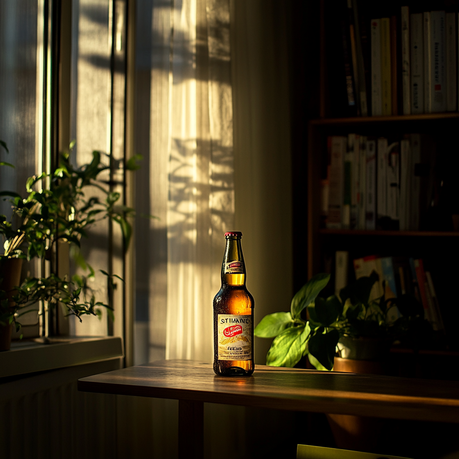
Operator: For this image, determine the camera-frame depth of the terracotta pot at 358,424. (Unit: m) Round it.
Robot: 1.47 m.
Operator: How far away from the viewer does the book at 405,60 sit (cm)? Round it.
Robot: 177 cm.
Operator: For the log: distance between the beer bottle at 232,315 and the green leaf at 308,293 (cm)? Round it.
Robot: 30 cm.
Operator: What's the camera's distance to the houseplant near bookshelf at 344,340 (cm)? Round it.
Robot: 153 cm.
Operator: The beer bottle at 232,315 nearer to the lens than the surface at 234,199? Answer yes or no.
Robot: Yes.
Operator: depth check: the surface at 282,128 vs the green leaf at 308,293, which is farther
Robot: The surface at 282,128.
